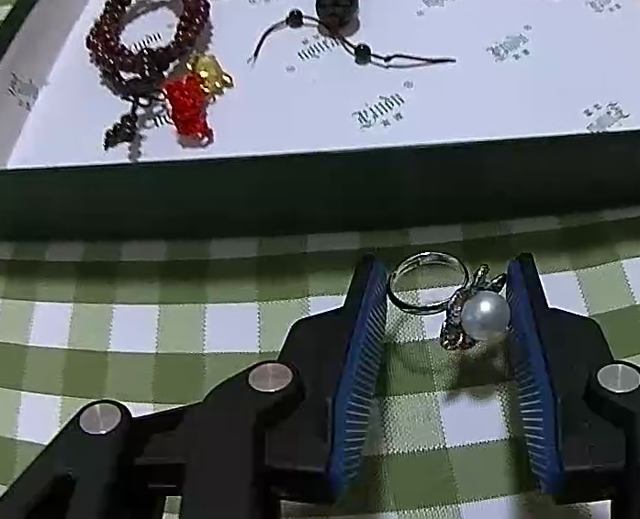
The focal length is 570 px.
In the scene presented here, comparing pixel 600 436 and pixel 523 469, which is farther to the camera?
pixel 523 469

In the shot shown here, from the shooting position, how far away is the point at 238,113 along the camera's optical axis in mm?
187

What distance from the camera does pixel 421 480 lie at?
122 millimetres

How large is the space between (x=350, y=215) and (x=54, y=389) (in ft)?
0.320

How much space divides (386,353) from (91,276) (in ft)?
0.291

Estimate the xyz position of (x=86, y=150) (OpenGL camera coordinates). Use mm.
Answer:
(-84, 34, -186)

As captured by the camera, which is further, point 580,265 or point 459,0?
point 459,0

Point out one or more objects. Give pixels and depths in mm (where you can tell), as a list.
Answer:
- green jewelry tray (411,174): 134 mm
- pearl ring (459,300)

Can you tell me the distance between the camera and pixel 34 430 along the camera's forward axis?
13.8 cm

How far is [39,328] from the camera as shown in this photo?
0.154 meters

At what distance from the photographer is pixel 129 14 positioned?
229 millimetres

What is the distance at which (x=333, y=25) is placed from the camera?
204 millimetres

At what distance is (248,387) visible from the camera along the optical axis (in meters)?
0.085

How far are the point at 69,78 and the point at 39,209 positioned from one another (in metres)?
0.084

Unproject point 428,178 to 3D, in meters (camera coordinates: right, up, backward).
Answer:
(0.026, 0.020, -0.135)

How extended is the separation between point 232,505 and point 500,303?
71mm

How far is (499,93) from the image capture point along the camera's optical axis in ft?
0.588
